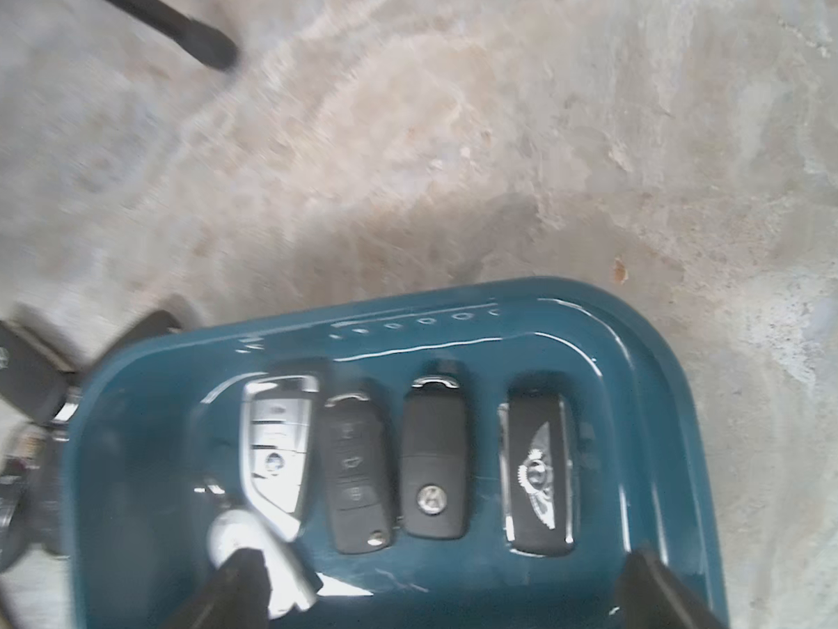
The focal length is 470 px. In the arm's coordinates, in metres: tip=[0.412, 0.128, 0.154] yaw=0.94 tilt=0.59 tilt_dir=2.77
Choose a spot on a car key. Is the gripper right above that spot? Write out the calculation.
Car key: at (433, 471)
Going straight down, the gripper lands at: (491, 437)
Offset right in the picture ≈ -0.026 m
Offset up in the picture ≈ -0.013 m
Picture right, in the arm's axes = (cos(yaw), sin(yaw)) = (cos(0.94), sin(0.94)) = (0.590, 0.808)
Picture up, in the arm's axes = (-sin(yaw), cos(yaw)) = (-0.808, 0.590)
Move = offset right × picture right + offset up × picture up = -0.026 × (0.590, 0.808) + (-0.013) × (-0.808, 0.590) = (-0.005, -0.029) m
New position = tip + move = (0.412, 0.128) + (-0.005, -0.029) = (0.407, 0.099) m
Length of the move = √((-0.005)² + (-0.029)²) = 0.029 m
Lined up (within 0.02 m)? 0.029 ≥ 0.02, so no
